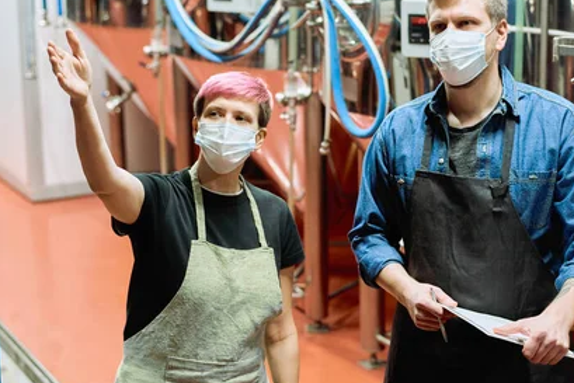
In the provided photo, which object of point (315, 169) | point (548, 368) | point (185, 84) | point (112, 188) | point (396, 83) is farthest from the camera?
point (185, 84)

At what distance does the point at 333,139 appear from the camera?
13.2 ft

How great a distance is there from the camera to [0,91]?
5990 mm

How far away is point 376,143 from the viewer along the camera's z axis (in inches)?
75.9

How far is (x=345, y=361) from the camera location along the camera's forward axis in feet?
12.1

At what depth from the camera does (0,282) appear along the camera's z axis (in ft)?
14.4

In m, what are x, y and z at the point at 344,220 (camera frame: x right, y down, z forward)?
(0.26, 0.13, 5.08)

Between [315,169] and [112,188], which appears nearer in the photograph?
[112,188]

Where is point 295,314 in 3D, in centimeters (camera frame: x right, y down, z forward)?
(3, 46, 413)

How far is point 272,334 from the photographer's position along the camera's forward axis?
1790mm

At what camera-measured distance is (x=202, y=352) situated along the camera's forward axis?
5.51 feet

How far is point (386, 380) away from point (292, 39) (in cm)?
193

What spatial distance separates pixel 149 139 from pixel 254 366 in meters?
3.63

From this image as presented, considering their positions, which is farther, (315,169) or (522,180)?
(315,169)

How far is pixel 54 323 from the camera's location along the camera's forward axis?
3.97 meters

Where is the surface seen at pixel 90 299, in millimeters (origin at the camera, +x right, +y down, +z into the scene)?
(-732, 402, 4132)

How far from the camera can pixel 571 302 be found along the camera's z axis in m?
1.71

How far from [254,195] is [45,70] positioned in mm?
4190

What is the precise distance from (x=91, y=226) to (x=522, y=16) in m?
2.89

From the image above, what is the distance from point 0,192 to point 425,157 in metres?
4.28

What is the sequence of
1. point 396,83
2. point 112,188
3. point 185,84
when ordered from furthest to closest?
point 185,84, point 396,83, point 112,188

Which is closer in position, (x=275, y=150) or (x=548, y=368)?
(x=548, y=368)

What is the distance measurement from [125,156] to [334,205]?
3.72ft
